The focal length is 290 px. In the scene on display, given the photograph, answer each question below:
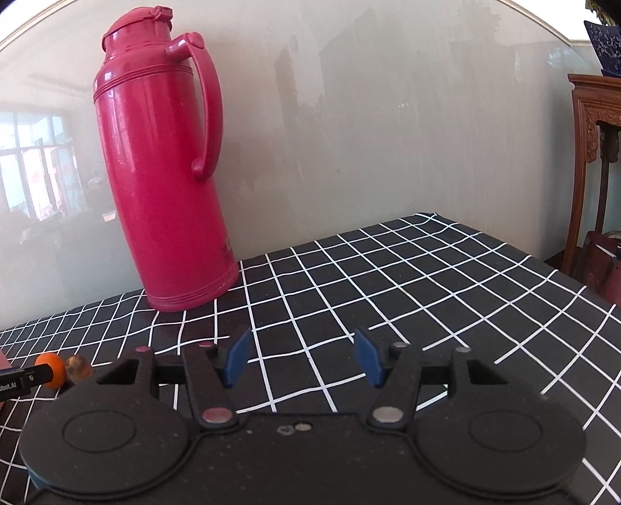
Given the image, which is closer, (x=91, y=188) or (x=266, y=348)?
(x=266, y=348)

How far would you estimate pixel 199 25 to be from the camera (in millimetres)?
298

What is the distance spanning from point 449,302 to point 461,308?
1.6 centimetres

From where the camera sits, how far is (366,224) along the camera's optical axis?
0.487 m

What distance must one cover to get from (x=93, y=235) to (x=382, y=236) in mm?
458

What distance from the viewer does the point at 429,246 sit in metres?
0.368

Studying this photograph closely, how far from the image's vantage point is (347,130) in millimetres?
420

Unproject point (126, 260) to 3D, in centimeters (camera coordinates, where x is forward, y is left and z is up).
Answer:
(40.0, 28.7, 0.5)

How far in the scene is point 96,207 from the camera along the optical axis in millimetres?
358

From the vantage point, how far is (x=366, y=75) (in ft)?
1.290

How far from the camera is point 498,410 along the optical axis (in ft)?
0.165

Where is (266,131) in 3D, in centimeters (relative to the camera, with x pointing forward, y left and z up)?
(39.0, 5.8, 19.4)

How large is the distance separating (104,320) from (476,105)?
76.4cm

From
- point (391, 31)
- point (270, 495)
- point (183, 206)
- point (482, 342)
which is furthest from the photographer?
point (391, 31)

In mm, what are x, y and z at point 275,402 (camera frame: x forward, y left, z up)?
(188, 21, -99)

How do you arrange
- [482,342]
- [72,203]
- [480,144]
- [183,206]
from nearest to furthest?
[482,342] → [183,206] → [72,203] → [480,144]

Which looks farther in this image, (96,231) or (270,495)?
(96,231)

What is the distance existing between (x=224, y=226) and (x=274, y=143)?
5.95 inches

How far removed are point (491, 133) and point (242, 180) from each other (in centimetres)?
53.4

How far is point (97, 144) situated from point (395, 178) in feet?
1.618

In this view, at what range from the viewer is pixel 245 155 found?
39.6 cm

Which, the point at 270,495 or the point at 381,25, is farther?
the point at 381,25

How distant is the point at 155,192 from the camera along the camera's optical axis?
10.78 inches
